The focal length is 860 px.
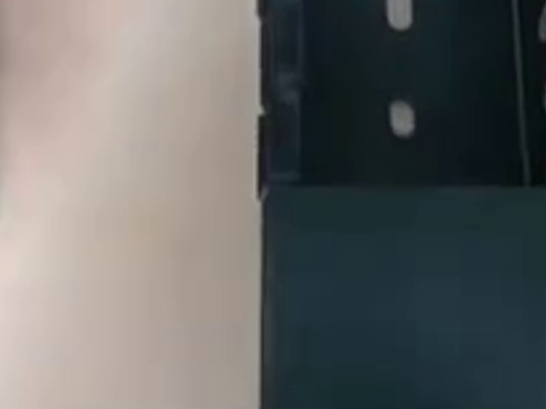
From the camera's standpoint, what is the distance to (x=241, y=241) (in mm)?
150

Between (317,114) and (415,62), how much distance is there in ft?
0.059

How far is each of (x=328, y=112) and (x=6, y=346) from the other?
0.215ft

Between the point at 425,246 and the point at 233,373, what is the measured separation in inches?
2.07

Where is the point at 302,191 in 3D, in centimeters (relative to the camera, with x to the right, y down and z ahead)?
(0.4, -0.1, 10.7)

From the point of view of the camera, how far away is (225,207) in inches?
5.98

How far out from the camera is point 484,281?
102 millimetres

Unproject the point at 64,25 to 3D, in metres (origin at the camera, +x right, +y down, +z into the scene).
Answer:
(-0.036, -0.031, 0.163)

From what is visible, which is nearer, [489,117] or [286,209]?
[286,209]

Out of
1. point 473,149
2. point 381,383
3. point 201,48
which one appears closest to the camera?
point 381,383

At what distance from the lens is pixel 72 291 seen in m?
0.149

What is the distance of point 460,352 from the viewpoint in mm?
100

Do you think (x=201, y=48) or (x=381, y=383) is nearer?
(x=381, y=383)

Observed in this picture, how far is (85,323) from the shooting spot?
147 mm

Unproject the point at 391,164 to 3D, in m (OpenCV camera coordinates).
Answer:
(0.018, -0.006, 0.131)

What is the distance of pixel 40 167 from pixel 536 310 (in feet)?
0.301

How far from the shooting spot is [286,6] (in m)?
0.118

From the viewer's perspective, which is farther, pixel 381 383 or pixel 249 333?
pixel 249 333

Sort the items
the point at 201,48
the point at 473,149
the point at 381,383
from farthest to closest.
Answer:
the point at 201,48, the point at 473,149, the point at 381,383

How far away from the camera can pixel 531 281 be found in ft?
0.331

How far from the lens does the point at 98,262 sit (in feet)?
0.492

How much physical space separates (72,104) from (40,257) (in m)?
0.028
